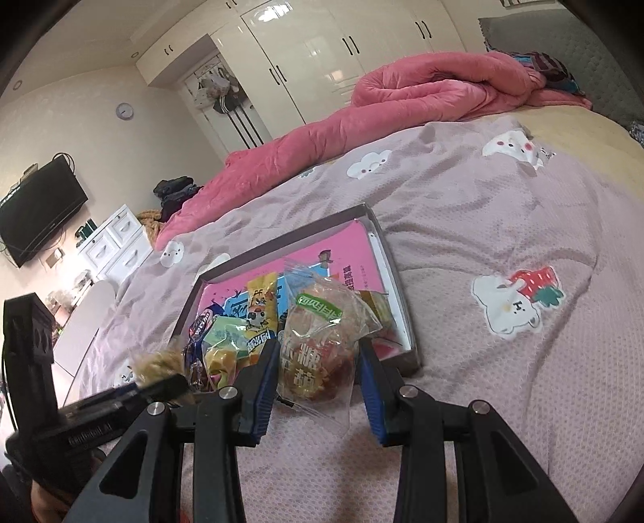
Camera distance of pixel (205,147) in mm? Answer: 2728
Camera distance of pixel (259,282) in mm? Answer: 253
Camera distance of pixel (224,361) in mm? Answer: 230
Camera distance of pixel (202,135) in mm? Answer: 2689
